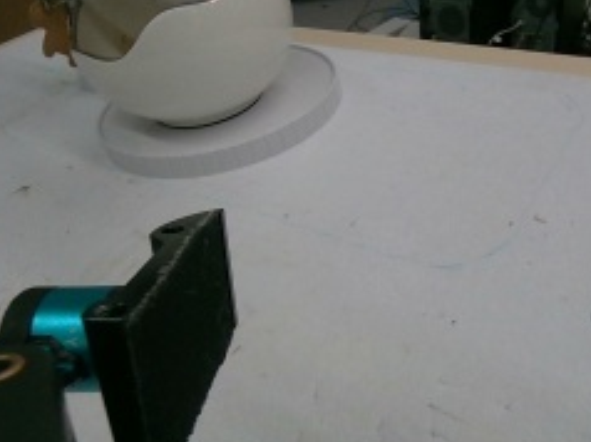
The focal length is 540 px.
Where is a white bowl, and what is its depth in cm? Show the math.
Location: (199, 68)
Edges: (87, 78), (289, 35)
Apparent span = sqrt((289 - 87)^2 + (78 - 35)^2) = 207 px
Actual span ≈ 11.9 cm
Distance from the camera = focal length * actual span / apparent span = 540 * 11.9 / 207 = 31.0 cm
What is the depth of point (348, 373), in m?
0.207
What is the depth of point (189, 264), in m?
0.094
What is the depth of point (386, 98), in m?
0.367
